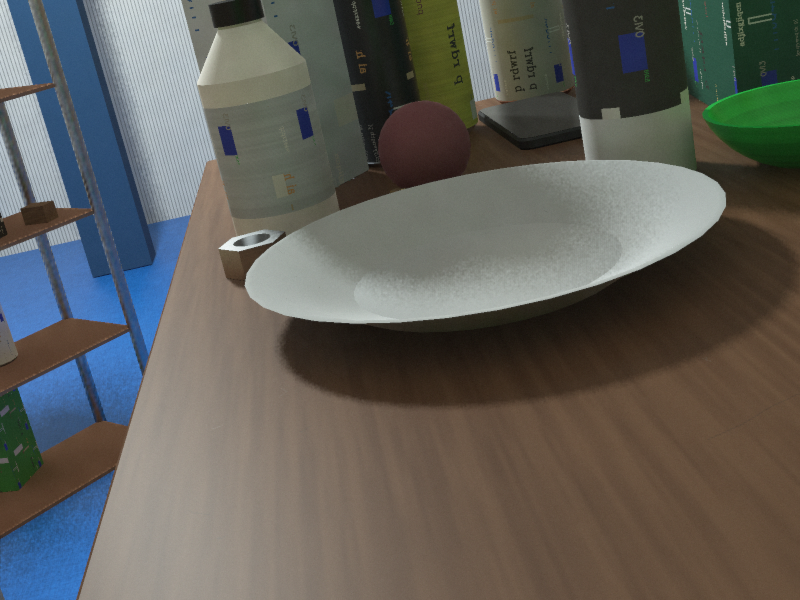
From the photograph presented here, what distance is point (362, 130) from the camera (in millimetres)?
767

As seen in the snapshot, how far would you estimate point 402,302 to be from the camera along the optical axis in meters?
0.484

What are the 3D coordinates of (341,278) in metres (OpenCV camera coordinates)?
(-0.028, -0.010, 0.526)

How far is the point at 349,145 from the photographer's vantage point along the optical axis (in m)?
0.754

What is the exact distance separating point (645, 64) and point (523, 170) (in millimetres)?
84

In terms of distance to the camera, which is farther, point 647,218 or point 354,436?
point 647,218

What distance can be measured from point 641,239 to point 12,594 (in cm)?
133.3

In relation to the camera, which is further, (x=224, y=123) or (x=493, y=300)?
(x=224, y=123)

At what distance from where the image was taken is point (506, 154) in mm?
735

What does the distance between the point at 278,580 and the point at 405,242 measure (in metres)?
0.286

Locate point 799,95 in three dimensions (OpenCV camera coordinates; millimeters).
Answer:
(228, -117, 624)

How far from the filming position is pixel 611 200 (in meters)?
0.543

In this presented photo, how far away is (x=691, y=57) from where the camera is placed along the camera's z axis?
76.9cm

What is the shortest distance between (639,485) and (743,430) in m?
0.041

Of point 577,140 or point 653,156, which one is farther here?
point 577,140

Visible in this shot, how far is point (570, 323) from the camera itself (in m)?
0.433

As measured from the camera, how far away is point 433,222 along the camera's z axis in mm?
577
